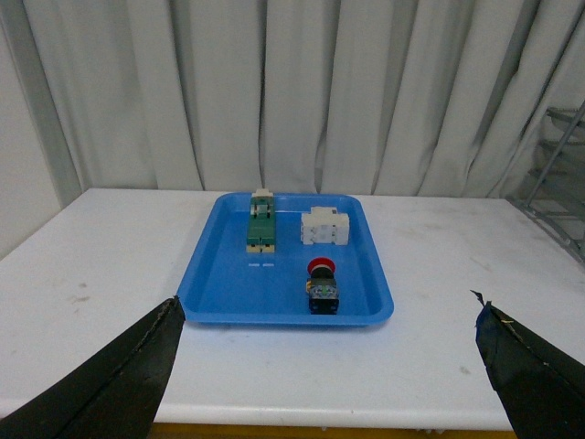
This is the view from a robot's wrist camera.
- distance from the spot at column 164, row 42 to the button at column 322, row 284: 18.4 inches
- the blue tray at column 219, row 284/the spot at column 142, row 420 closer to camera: the spot at column 142, row 420
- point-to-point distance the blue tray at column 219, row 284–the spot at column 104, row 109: 16.3 inches
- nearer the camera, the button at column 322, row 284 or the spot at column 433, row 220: the button at column 322, row 284
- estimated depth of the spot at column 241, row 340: 16.9 inches
